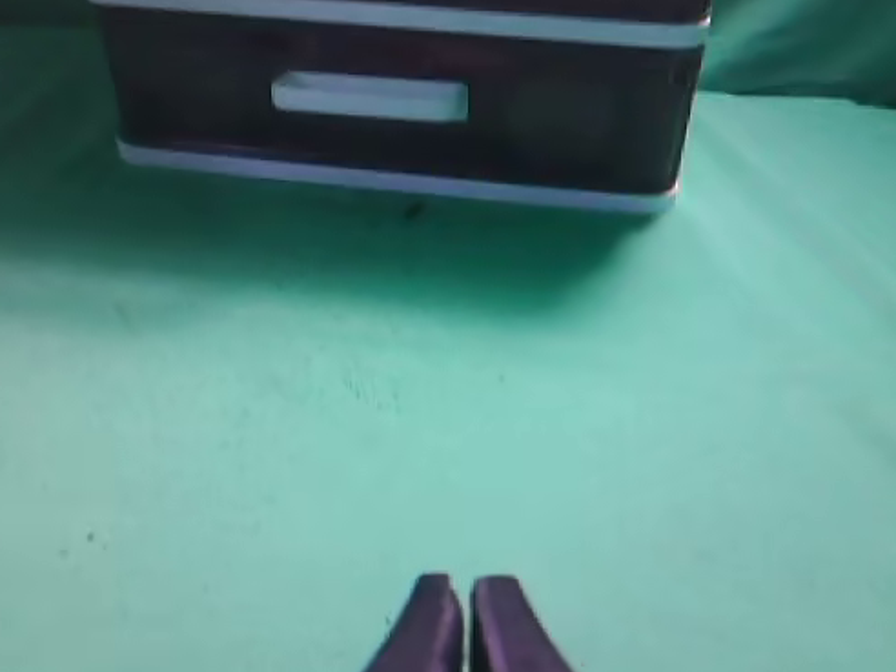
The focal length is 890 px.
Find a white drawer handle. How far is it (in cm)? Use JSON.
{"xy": [301, 90], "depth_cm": 45.9}
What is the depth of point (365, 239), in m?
0.466
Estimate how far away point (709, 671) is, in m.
0.266
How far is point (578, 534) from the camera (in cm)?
30.7
